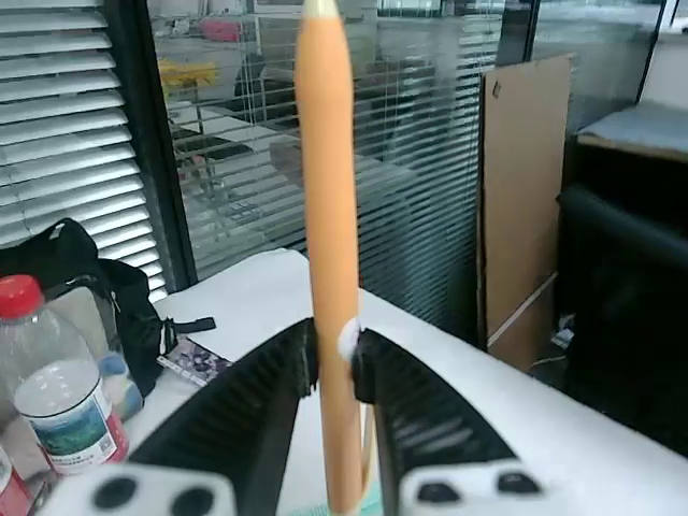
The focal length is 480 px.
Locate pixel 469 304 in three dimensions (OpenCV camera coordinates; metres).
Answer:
(0.325, 0.132, 1.385)

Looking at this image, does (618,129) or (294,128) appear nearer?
(294,128)

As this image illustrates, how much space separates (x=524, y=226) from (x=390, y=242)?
39.9 centimetres

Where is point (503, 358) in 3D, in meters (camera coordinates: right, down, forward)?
(0.404, 0.273, 1.324)

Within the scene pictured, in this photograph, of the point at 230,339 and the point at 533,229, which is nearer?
the point at 230,339

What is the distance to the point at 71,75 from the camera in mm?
579

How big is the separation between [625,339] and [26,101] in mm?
778

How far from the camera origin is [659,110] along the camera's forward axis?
5.193 feet

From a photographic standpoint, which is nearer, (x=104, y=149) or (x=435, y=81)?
(x=104, y=149)

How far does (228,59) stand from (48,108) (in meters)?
0.251

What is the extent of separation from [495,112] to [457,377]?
691 mm

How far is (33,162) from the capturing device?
0.573m

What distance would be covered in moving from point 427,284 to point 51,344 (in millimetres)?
943

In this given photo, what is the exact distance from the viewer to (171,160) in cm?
67.1

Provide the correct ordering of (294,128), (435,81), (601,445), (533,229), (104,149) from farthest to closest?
(533,229) → (435,81) → (294,128) → (104,149) → (601,445)

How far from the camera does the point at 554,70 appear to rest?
119.2 centimetres

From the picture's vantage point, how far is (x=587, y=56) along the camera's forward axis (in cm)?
134.8

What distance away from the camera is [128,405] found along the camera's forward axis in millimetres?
504

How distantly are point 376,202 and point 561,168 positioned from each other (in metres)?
0.640

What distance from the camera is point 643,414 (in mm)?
632

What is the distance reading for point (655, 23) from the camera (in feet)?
5.286

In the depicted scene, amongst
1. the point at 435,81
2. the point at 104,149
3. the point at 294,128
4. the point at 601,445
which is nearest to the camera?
the point at 601,445

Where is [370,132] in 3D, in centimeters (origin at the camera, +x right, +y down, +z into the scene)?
(2.9, -24.5, 94.5)
